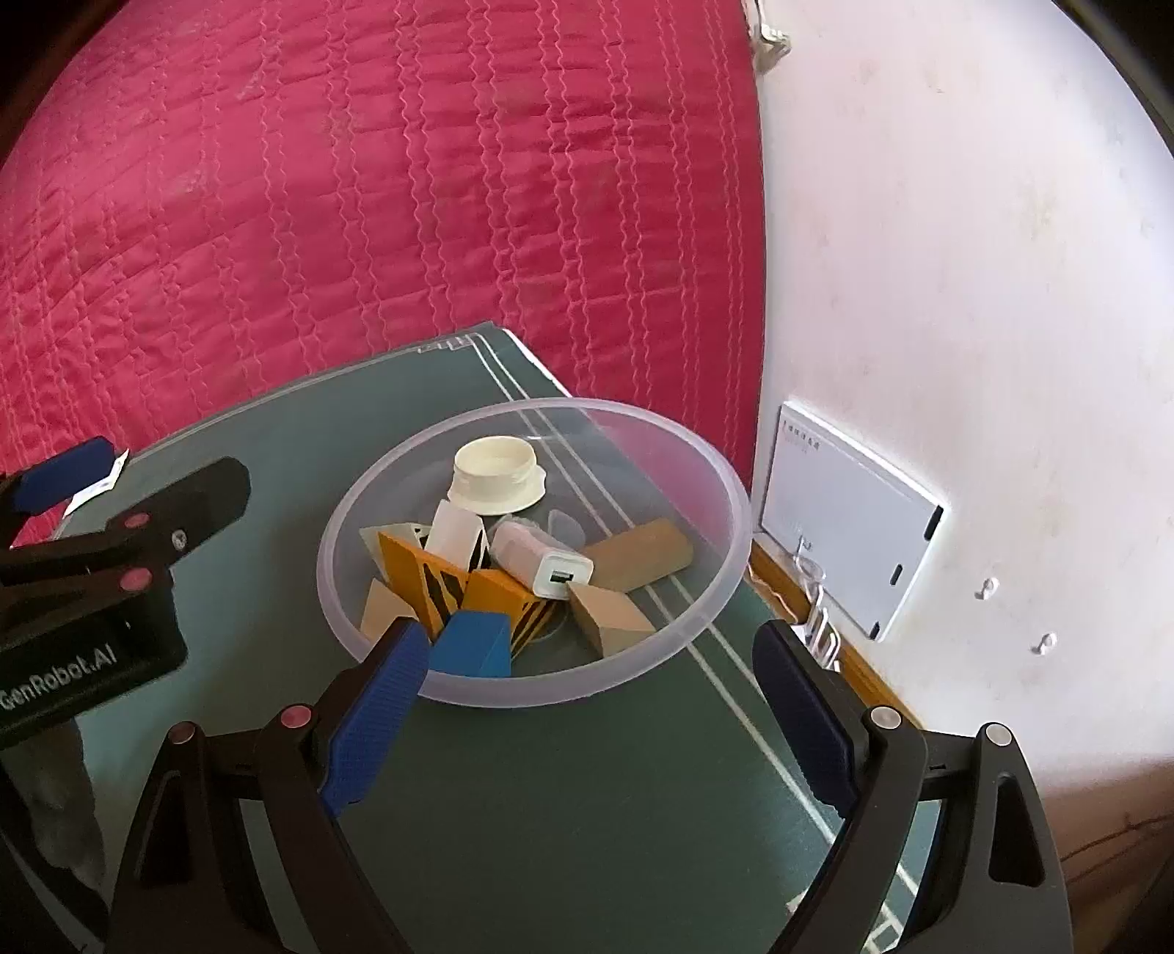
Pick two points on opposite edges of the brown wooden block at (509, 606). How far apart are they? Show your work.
Real size: about 4.1 cm
Opposite edges: (473, 571), (538, 634)
Size in the image = sqrt((538 - 473)^2 + (634 - 571)^2) = 91 px
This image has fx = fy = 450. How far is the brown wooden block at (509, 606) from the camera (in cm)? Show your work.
Depth = focal length * real size / size in the image = 450 * 4.1 / 91 = 20.3 cm
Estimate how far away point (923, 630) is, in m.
0.613
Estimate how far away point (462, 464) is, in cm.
26.6
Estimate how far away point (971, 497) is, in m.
0.482
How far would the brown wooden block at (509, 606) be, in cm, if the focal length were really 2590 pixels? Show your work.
Depth = focal length * real size / size in the image = 2590 * 4.1 / 91 = 116.7 cm
